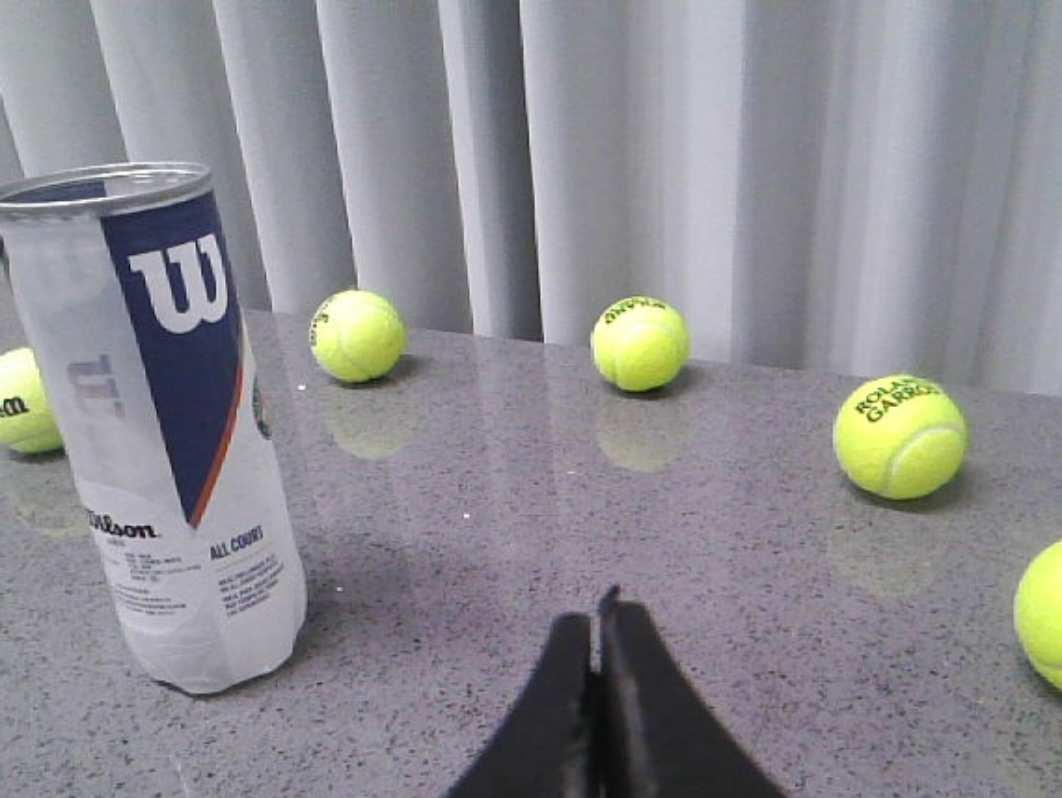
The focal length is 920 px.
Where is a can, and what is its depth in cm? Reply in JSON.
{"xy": [116, 261], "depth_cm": 29.5}
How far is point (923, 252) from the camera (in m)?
0.637
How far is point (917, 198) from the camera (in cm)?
62.0
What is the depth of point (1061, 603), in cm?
34.7
